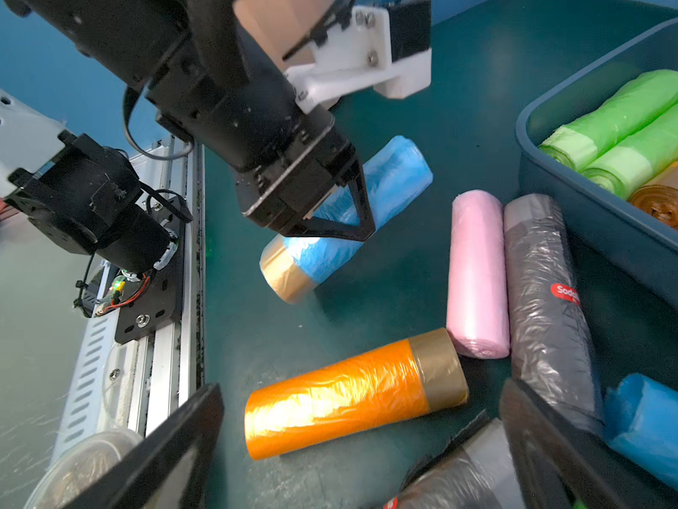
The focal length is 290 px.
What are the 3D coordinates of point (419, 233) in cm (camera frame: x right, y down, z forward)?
(8.4, -2.1, 29.4)

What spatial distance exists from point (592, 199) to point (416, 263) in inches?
5.44

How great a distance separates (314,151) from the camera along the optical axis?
0.14m

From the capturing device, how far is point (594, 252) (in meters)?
0.23

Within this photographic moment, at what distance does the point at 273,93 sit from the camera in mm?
135

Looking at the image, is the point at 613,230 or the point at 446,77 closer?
the point at 613,230

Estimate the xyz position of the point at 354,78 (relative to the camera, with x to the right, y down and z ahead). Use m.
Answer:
(0.009, -0.088, 0.150)

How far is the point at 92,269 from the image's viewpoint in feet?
1.33

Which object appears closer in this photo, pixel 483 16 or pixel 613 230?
pixel 613 230

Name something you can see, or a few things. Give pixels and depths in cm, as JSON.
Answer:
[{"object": "orange roll", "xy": [339, 397], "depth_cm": 19.4}, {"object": "blue trash-bag roll", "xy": [387, 176], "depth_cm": 21.6}, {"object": "storage box", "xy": [603, 229], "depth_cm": 20.0}, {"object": "grey roll", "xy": [546, 286], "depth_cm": 19.0}, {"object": "pink roll", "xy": [478, 272], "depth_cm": 21.6}]

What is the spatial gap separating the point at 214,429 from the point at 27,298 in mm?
512

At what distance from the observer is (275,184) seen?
0.15 m

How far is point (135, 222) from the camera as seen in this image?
0.32 meters

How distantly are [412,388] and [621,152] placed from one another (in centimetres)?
25.0

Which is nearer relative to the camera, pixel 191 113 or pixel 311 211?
pixel 191 113

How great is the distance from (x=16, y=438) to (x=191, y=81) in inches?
15.28

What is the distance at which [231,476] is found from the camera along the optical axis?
0.737 ft

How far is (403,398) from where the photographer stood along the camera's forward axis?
0.606ft
